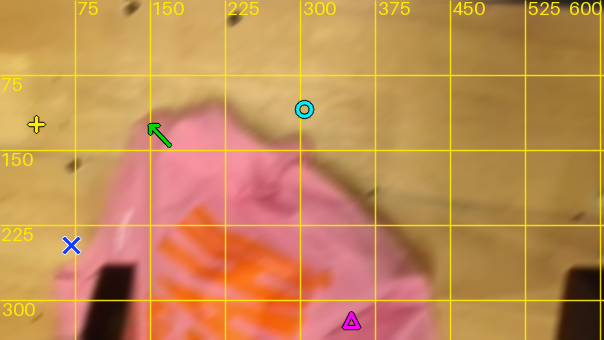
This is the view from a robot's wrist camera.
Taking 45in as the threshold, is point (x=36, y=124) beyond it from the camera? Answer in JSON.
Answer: {"result": false}
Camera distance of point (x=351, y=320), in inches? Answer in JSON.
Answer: {"result_in": 23.4}
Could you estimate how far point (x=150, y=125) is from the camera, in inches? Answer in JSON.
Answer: {"result_in": 23.6}
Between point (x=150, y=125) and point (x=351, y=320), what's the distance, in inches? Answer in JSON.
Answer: {"result_in": 8.3}
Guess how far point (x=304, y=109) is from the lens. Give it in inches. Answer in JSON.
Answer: {"result_in": 23.5}
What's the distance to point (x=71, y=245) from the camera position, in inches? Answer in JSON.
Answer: {"result_in": 24.7}
